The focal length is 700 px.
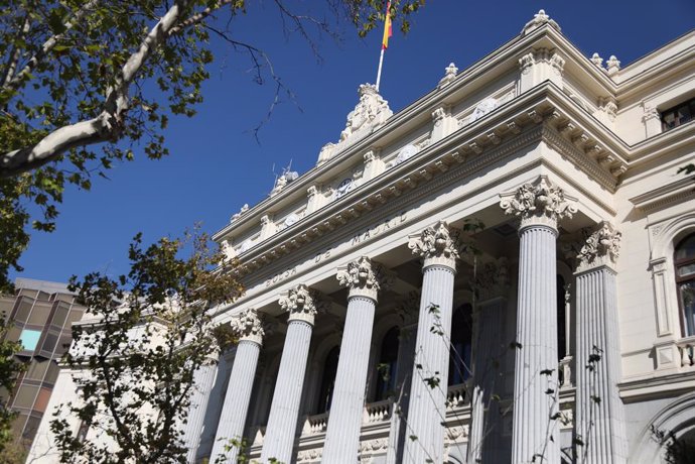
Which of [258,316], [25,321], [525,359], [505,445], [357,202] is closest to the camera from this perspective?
[525,359]

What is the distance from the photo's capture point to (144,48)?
29.2 ft

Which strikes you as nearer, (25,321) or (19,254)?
(19,254)

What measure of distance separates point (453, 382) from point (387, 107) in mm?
10917

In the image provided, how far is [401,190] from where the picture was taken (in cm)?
2033

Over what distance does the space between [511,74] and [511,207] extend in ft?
15.7

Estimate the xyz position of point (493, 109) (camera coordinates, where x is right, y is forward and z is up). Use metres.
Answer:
(3.92, 18.86, 3.29)

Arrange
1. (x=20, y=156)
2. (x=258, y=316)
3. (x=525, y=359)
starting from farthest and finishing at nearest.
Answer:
(x=258, y=316), (x=525, y=359), (x=20, y=156)

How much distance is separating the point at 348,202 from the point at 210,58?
9618 mm

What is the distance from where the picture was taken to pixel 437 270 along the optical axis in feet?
59.7

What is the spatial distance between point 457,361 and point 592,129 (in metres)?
7.86

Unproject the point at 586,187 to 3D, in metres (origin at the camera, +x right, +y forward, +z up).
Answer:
(5.98, 17.52, 1.12)

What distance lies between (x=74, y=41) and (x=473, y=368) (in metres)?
13.5

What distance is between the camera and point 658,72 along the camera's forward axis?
19.0 meters

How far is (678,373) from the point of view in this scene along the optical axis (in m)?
14.9

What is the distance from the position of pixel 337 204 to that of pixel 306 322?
4.06 meters

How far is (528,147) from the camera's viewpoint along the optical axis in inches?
672

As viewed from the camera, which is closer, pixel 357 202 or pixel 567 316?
pixel 567 316

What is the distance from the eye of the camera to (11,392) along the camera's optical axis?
17.5 m

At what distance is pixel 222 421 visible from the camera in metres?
23.7

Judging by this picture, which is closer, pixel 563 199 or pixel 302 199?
pixel 563 199

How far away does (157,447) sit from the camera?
49.9 ft

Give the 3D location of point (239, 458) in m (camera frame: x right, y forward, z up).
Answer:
(-1.69, 10.91, -3.52)
